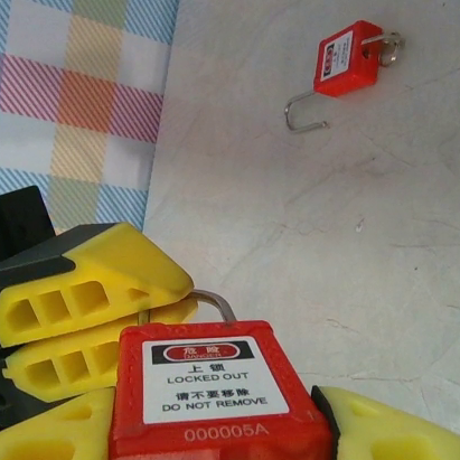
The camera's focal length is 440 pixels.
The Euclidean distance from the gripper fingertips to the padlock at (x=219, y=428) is 17 millimetres.
